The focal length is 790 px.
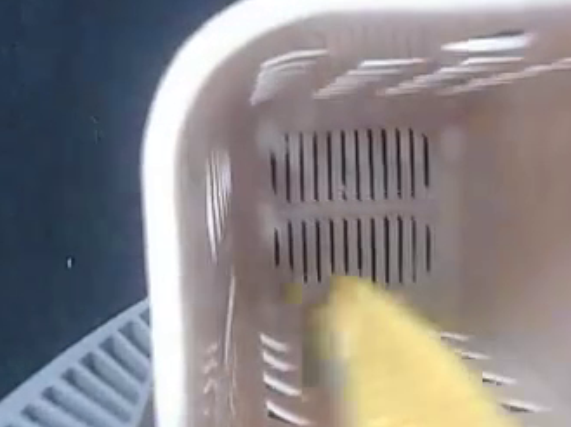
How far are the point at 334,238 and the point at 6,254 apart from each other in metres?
0.093

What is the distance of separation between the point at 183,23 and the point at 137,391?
14.6 cm

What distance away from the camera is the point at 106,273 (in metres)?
0.227

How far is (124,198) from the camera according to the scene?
8.97 inches

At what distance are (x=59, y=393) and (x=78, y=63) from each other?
0.145 meters

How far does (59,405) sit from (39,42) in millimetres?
152

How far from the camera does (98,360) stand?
0.353 ft

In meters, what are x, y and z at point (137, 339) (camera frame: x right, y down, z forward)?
(-0.021, 0.018, 0.114)

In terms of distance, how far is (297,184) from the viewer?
0.213 meters

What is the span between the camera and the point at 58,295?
22.6cm

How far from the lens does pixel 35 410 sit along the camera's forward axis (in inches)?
3.77

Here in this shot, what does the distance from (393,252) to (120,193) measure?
8.0 centimetres

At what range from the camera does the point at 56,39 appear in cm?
22.4

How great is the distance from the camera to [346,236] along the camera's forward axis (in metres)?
0.216

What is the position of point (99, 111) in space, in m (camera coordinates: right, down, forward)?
(-0.053, -0.029, 0.226)

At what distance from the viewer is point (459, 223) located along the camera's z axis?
8.32 inches

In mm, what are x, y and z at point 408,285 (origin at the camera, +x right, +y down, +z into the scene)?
(34, 20, 216)
